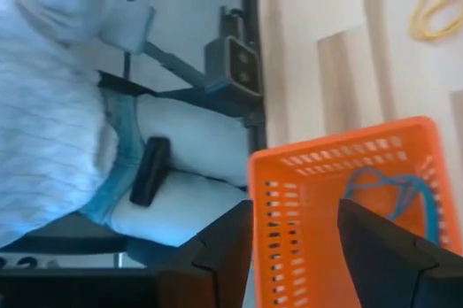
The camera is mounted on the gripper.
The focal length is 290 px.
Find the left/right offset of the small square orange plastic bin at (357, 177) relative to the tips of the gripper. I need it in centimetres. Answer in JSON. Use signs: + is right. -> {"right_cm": 5.3}
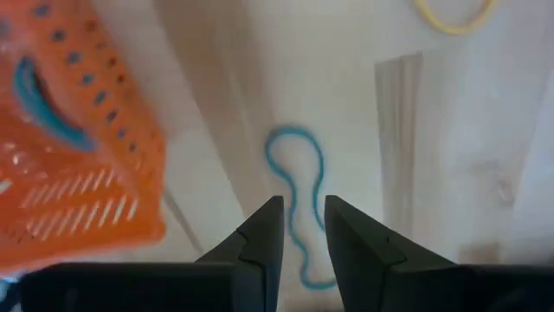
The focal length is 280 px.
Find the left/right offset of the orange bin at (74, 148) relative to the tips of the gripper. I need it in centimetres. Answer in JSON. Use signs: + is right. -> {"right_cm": -12.0}
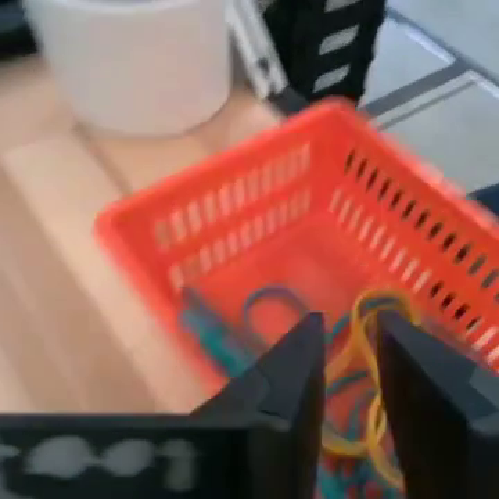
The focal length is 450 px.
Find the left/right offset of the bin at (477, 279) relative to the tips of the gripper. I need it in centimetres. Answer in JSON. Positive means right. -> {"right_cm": 5.2}
